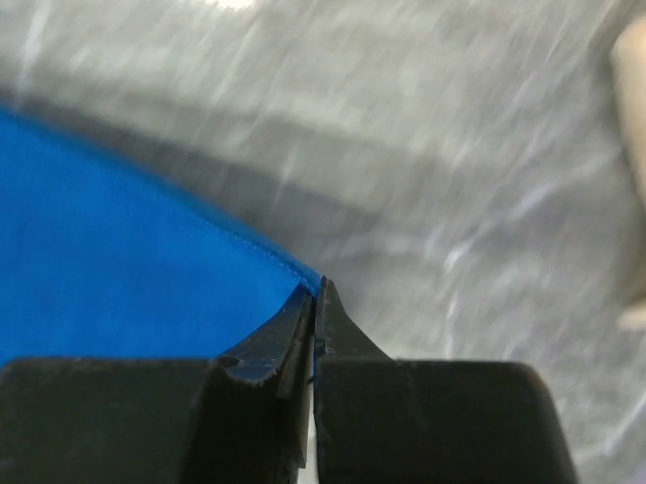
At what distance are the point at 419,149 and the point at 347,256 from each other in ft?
0.21

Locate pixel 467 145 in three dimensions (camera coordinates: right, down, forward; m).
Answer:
(0.062, -0.043, 0.178)

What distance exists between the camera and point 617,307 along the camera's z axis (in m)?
0.21

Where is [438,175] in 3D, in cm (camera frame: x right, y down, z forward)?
(5.0, -3.0, 18.5)

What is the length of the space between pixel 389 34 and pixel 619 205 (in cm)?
13.4

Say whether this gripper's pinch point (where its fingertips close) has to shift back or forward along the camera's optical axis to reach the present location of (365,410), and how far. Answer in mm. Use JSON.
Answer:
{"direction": "back", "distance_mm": 118}

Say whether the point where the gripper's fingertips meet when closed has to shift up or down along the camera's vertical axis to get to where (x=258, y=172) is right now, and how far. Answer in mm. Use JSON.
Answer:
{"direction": "up", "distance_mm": 50}

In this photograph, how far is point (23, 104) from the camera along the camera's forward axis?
0.18m

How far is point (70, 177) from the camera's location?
0.19 m

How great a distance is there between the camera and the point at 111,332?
0.764ft

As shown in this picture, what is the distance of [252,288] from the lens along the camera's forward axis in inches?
8.26

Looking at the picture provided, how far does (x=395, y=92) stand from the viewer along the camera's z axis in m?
0.17

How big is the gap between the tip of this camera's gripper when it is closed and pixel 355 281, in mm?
67

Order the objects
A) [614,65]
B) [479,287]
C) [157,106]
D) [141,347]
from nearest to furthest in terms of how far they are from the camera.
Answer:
[614,65] < [157,106] < [479,287] < [141,347]

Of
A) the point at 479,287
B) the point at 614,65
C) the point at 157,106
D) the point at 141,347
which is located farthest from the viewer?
the point at 141,347

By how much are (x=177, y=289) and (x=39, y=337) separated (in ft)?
0.33

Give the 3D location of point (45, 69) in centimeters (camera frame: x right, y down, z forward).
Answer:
(-12.6, -7.6, 17.4)

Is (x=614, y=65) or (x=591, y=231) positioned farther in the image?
(x=591, y=231)

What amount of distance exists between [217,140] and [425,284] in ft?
0.42

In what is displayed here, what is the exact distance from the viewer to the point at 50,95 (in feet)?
0.59

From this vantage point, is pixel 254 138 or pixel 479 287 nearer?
pixel 254 138

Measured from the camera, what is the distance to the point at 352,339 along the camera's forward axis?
0.293 ft

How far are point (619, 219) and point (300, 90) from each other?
0.536ft

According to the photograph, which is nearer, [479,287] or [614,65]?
[614,65]

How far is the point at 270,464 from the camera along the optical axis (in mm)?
62

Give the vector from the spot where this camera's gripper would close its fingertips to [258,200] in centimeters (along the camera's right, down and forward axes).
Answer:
(-3.0, -3.8, 4.6)

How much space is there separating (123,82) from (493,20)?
15.9 centimetres
